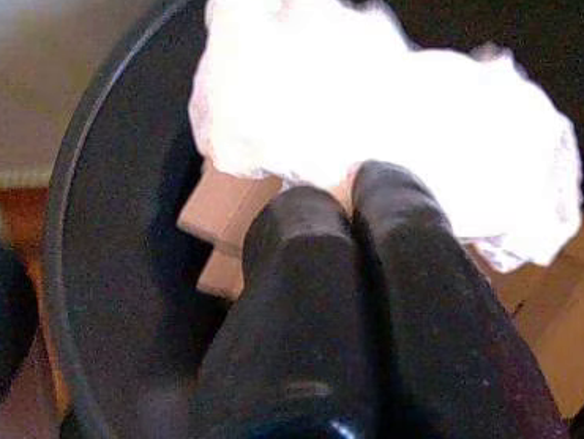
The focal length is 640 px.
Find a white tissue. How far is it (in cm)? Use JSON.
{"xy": [313, 86], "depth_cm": 10.5}
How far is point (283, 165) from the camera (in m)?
0.103
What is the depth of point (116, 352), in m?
0.279
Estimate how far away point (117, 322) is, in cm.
28.7
